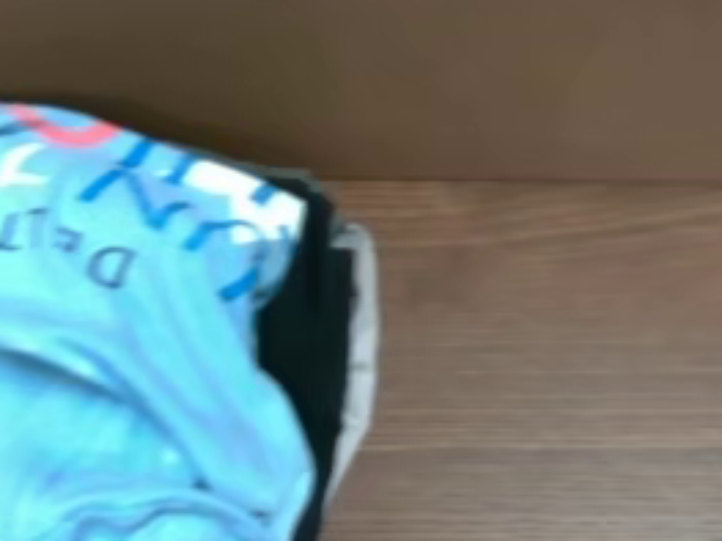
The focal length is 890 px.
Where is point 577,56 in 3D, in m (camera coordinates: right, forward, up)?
(0.104, 0.428, 0.101)

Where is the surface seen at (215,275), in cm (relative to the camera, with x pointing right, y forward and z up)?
(-5.2, 33.1, -0.3)

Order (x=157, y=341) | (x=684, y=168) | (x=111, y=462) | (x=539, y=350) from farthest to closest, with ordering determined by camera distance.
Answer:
1. (x=684, y=168)
2. (x=539, y=350)
3. (x=157, y=341)
4. (x=111, y=462)

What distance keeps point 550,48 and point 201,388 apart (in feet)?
0.770

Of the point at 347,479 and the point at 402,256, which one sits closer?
the point at 347,479

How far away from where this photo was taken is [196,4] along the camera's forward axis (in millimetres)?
412

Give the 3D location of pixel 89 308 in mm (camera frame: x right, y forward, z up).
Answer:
(-88, 297, -13)

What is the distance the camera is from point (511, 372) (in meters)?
0.464

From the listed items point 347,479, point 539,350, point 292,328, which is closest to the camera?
point 292,328

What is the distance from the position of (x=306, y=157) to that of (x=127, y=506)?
0.917ft

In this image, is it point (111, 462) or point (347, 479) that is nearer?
point (111, 462)

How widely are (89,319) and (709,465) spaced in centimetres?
30.6

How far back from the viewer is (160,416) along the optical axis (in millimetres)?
286

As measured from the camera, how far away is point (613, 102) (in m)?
0.457

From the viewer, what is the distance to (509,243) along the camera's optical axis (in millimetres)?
505

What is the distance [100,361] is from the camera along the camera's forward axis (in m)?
0.283

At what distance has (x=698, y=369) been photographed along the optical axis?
45.8 cm

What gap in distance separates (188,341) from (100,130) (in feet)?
0.366

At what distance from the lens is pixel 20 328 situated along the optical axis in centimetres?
28.4

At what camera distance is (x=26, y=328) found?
28.4cm

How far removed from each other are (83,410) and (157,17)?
208 millimetres

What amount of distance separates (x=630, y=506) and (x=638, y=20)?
0.753 feet
